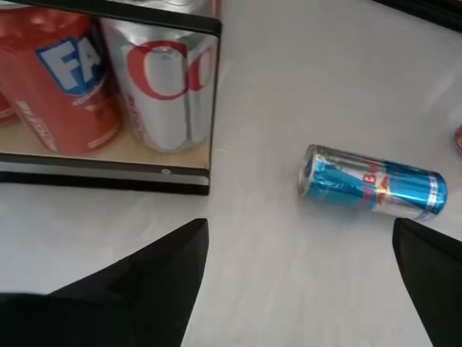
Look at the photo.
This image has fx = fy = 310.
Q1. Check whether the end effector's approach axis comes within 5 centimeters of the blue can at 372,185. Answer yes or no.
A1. No.

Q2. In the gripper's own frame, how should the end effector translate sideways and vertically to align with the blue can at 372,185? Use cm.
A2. right: 8, down: 5

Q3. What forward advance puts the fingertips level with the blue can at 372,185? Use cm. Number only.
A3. 17

